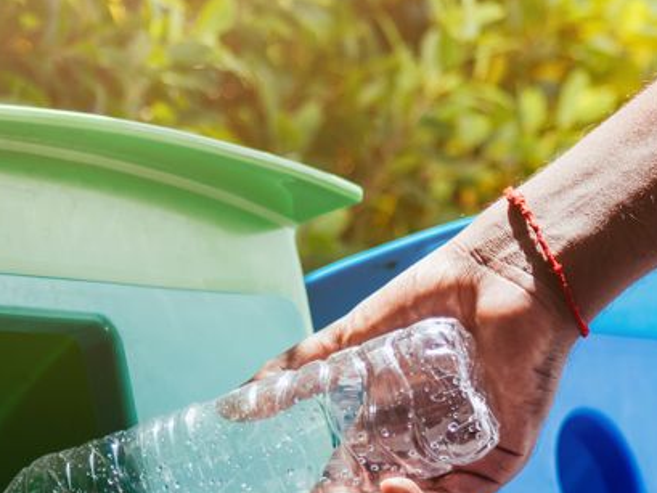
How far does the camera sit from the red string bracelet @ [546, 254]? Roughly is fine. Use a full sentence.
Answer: The camera sees the red string bracelet @ [546, 254] at a depth of 4 ft.
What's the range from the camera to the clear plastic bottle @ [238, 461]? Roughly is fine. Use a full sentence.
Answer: The clear plastic bottle @ [238, 461] lies at roughly 5 ft from the camera.
